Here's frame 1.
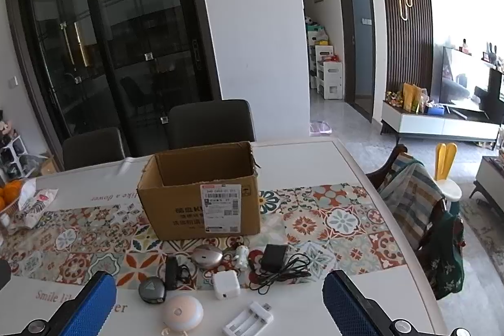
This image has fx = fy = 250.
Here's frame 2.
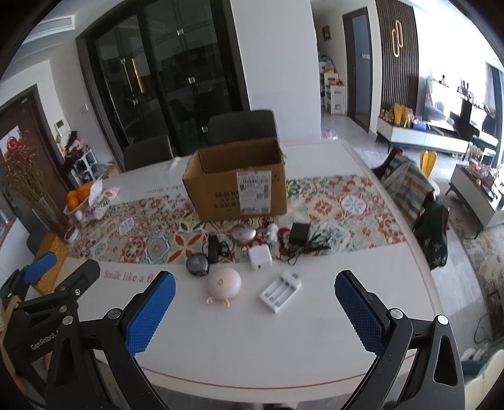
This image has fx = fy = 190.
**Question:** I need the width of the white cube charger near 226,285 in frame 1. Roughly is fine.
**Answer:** About 5 cm, judging by the image.

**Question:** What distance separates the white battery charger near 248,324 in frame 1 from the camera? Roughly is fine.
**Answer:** Roughly 38 cm from the viewpoint.

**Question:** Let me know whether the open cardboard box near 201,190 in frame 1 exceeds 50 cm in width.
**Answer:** No.

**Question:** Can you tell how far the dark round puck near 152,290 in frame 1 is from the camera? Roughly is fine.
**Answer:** Close to 44 cm.

